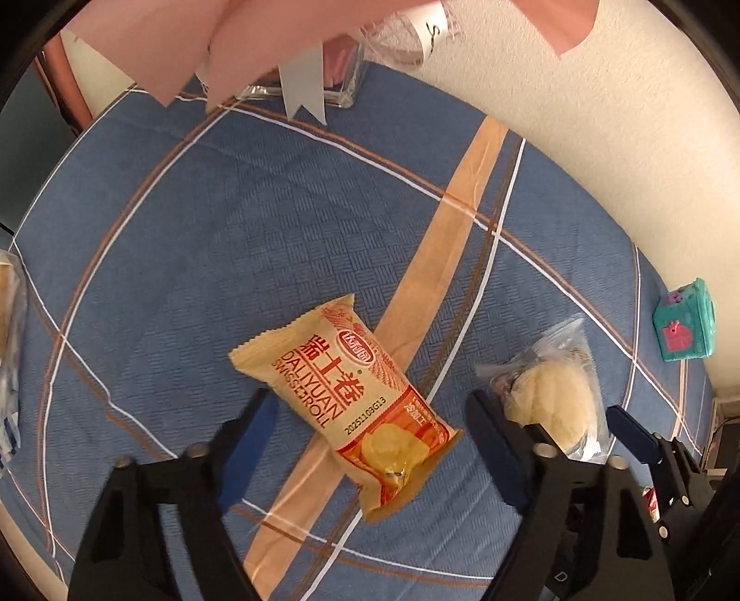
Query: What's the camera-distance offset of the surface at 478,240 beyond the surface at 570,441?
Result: 5.5 cm
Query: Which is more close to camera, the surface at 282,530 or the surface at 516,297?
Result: the surface at 282,530
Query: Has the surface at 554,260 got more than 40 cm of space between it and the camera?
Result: no
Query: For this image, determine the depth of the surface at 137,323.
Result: 12.8 cm
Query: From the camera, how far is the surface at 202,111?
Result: 16.4 cm
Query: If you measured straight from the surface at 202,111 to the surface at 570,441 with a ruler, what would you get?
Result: 35.7 cm
